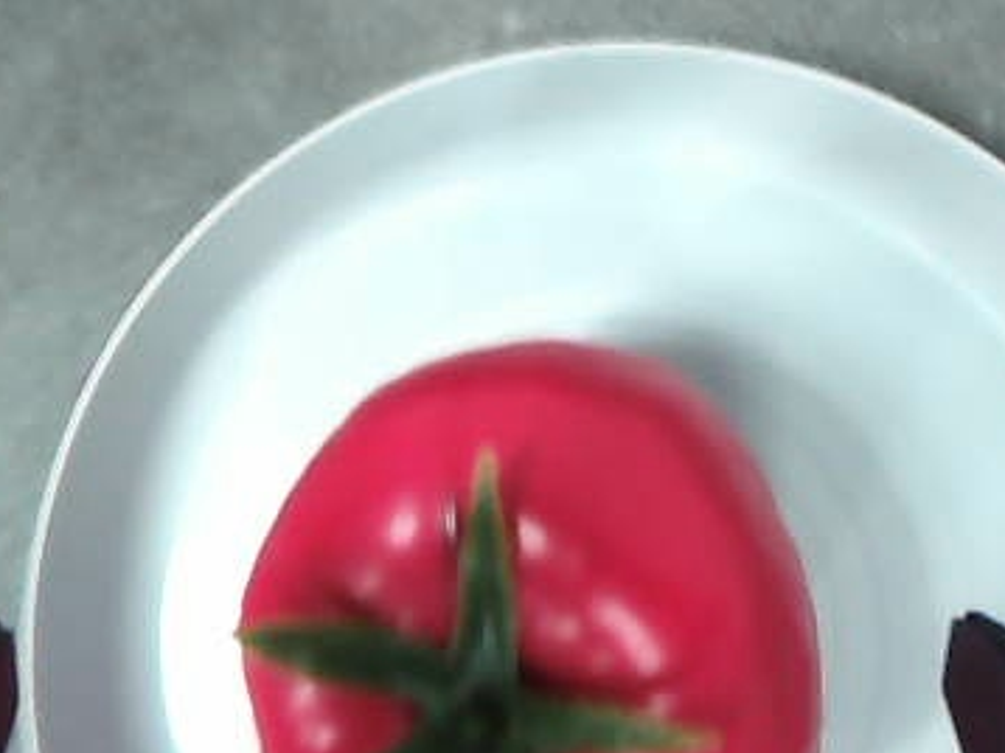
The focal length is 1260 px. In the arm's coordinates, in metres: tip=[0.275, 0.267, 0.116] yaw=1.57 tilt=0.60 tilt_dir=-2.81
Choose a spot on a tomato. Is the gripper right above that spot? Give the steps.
Tomato: pixel (534, 667)
Where the gripper would land: (520, 651)
Error right in the picture ~ 0.001 m
Error up in the picture ~ -0.002 m
Picture right, in the arm's axes = (cos(yaw), sin(yaw)) = (cos(1.57), sin(1.57)) = (0.001, 1.000)
Picture up, in the arm's axes = (-sin(yaw), cos(yaw)) = (-1.000, 0.001)
Move = error right * picture right + error up * picture up = 0.001 * (0.001, 1.000) + (-0.002) * (-1.000, 0.001) = (0.002, 0.001) m
Target = tip + move = (0.275, 0.267) + (0.002, 0.001) = (0.277, 0.268) m
Distance to move = sqrt(0.002**2 + 0.001**2) = 0.002 m
Lined up (within 0.02 m)? 0.002 < 0.02, so yes
